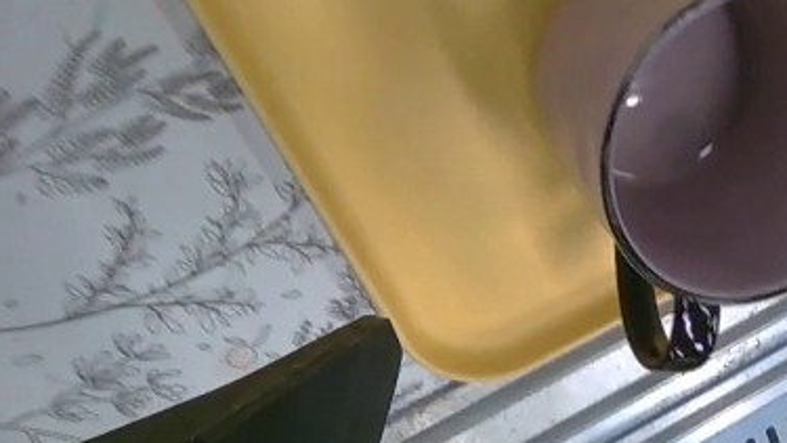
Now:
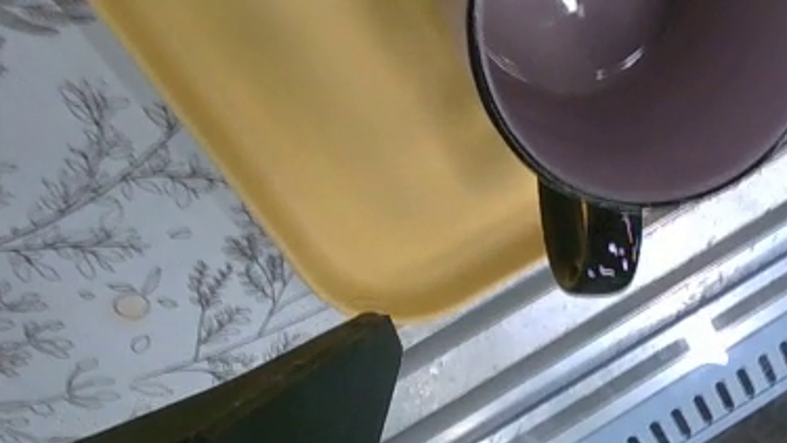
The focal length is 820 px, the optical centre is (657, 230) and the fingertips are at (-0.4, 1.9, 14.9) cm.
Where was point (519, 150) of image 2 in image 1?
[631, 256]
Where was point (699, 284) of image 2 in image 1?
[739, 350]
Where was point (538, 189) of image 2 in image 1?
[617, 272]
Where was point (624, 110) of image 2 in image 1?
[699, 205]
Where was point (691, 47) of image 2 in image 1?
[759, 150]
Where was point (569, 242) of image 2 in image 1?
[645, 323]
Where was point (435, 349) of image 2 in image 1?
[500, 403]
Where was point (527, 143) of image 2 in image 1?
[637, 247]
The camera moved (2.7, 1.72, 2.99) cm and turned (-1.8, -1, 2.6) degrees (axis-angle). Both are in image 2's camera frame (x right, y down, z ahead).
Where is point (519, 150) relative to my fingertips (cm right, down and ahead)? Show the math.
Same point in image 1: (631, 256)
Lens distortion: small
Corrected for the turn = (631, 256) rotated by (1.8, 1, -2.6) degrees = (646, 231)
Shift in x = 646 - 519 = 127 px
Pixels from centre = 646 - 657 = -11 px
Depth = (focal length * move right - pixels from centre * move ahead) / shift = (820 * 2.7 - (-11) * 2.99) / 127 = (2214 - (-32.89)) / 127 = 2246.89 / 127 = 17.7 cm
Right of the camera = (x - centre x) * depth / focal length = (519 - 657) * 17.7 / 820 = -3.0 cm
Down from the camera = (y - centre y) * depth / focal length = (150 - 230) * 17.7 / 820 = -1.7 cm
From the fingertips = (right, down, depth) - fingertips = (-3.0, -1.7, 17.7) - (-0.4, 1.9, 14.9) = (-2.6, -3.6, 2.8) cm
Between the fingers? no
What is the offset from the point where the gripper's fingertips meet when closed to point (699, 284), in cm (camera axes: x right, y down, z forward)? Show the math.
Same point in image 1: (739, 350)
Lens distortion: small
Corrected for the turn = (739, 350) rotated by (1.8, 1, -2.6) degrees = (758, 320)
Shift in x = 758 - 699 = 59 px
Pixels from centre = 758 - 657 = 101 px
Depth = (focal length * move right - pixels from centre * move ahead) / shift = (820 * 2.7 - 101 * 2.99) / 59 = (2214 - 301.99) / 59 = 1912.01 / 59 = 32.4 cm
Right of the camera = (x - centre x) * depth / focal length = (699 - 657) * 32.4 / 820 = 1.7 cm
Down from the camera = (y - centre y) * depth / focal length = (284 - 230) * 32.4 / 820 = 2.1 cm
From the fingertips = (right, down, depth) - fingertips = (1.7, 2.1, 32.4) - (-0.4, 1.9, 14.9) = (2.1, 0.2, 17.5) cm
Between the fingers? no
